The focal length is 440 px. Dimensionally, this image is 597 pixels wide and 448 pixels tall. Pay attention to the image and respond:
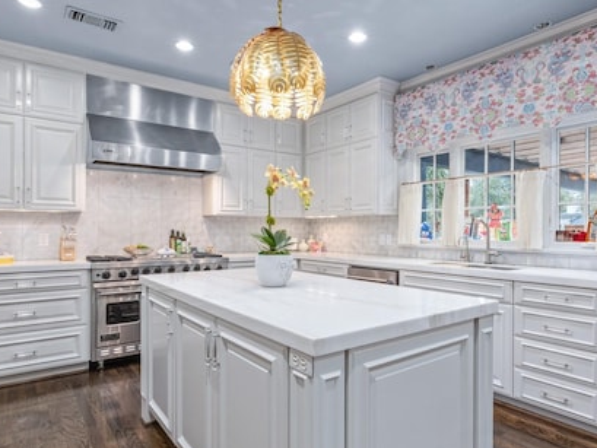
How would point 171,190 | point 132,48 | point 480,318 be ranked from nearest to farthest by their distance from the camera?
point 480,318
point 132,48
point 171,190

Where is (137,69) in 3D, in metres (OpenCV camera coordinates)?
(-1.46, -1.40, 4.06)

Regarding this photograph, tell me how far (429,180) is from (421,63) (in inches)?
42.6

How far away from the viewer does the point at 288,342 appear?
4.06ft

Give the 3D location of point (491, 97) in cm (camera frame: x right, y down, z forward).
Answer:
(157, -102, 357)

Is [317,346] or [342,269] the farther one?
[342,269]

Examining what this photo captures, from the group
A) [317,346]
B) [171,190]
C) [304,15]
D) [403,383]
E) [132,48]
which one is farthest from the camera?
[171,190]

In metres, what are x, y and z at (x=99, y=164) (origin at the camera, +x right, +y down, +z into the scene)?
(-1.78, -0.53, 3.98)

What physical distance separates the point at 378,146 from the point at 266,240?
2478 millimetres

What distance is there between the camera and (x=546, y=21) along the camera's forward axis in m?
3.05

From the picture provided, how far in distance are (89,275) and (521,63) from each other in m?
3.81

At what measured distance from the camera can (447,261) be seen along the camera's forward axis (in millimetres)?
3848

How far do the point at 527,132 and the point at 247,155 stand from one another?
8.98 ft

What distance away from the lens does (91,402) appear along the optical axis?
295 centimetres

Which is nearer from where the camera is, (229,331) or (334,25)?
(229,331)

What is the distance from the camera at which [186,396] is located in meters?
1.99

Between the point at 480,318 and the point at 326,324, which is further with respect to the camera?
the point at 480,318

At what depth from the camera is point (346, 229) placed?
201 inches

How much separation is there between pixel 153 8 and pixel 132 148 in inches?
52.9

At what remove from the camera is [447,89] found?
3.92 m

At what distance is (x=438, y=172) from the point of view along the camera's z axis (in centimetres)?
426

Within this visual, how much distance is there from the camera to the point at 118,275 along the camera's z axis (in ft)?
12.2

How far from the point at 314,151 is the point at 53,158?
2.64 m
